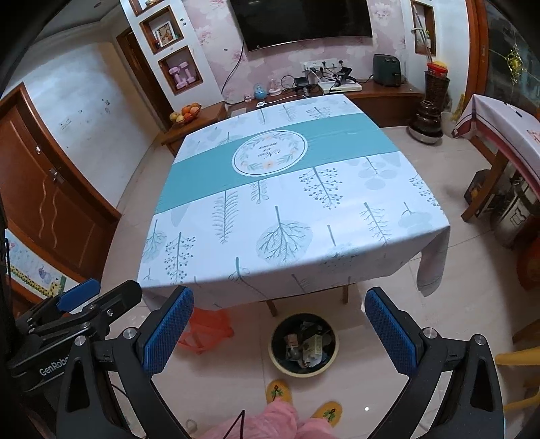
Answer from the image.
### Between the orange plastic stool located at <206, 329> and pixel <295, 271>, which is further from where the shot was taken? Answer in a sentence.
I think the orange plastic stool located at <206, 329>.

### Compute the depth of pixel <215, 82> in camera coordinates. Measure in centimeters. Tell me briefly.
Approximately 150.7 centimetres.

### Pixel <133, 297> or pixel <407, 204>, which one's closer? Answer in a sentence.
The closer one is pixel <133, 297>.

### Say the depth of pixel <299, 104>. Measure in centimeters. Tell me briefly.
Around 69.7 centimetres.

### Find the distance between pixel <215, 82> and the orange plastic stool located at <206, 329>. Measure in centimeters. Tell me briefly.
~193.8 centimetres

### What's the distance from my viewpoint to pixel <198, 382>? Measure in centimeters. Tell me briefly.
82.4 centimetres from the camera.

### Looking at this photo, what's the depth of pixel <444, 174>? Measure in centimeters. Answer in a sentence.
It's 124.9 centimetres away.

